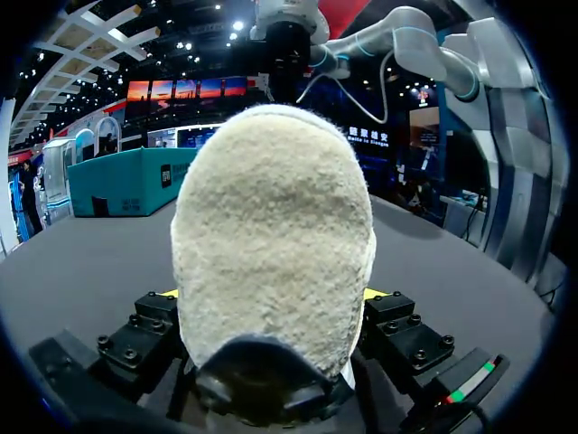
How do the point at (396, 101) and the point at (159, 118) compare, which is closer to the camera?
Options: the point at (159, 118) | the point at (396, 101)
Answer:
the point at (396, 101)
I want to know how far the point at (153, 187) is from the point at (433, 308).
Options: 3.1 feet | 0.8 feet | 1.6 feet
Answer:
1.6 feet
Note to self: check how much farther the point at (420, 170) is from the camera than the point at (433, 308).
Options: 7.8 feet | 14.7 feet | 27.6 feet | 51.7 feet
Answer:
7.8 feet
